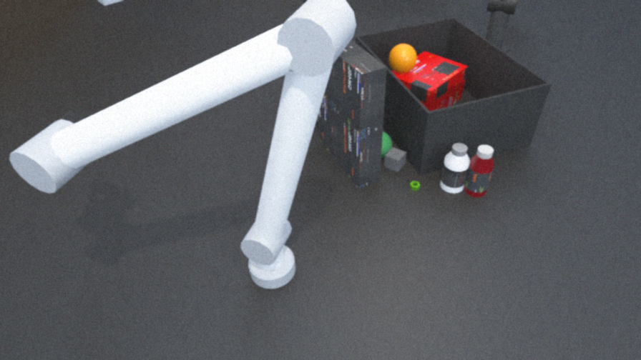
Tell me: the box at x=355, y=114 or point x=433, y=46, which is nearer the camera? box at x=355, y=114
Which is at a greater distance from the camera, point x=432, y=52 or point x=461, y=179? point x=432, y=52
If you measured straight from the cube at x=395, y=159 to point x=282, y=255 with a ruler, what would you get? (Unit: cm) 37.0
